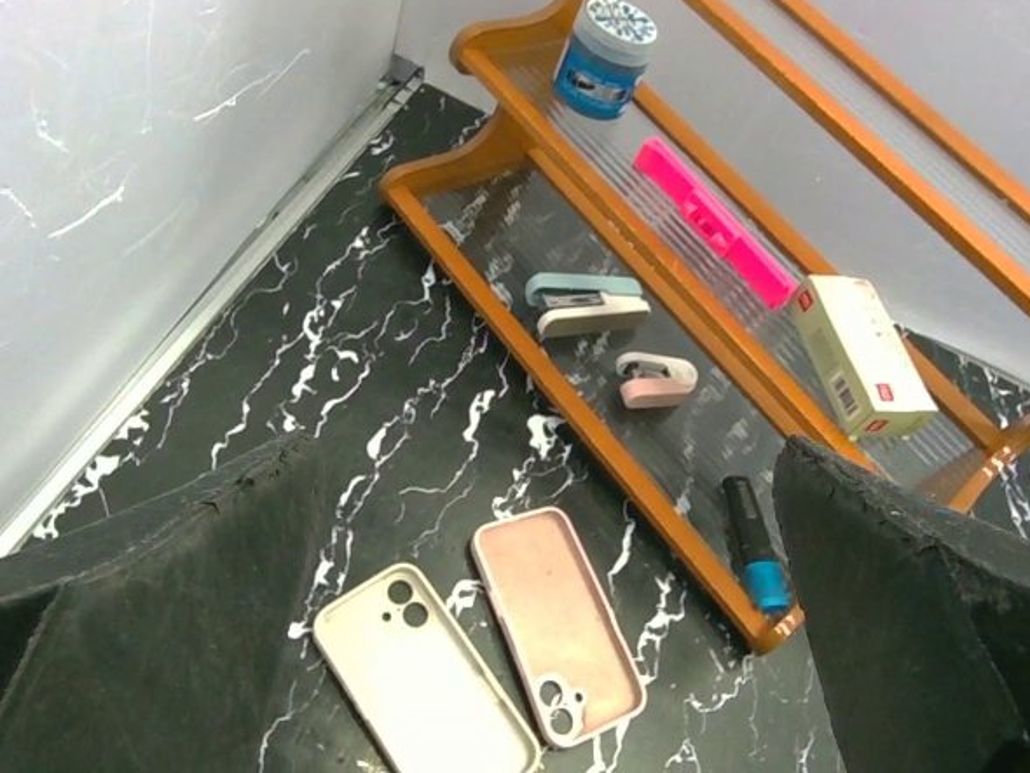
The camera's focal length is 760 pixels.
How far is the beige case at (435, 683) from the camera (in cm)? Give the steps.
Real size ≈ 7.7 cm
Edges: (367, 727), (479, 656)
Apparent size = √((479 - 367)² + (727 - 656)²) = 133 px
Depth = focal length × real size / apparent size = 760 × 7.7 / 133 = 44.0 cm
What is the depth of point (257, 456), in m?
0.129
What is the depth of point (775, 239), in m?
0.584
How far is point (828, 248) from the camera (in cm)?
83.6
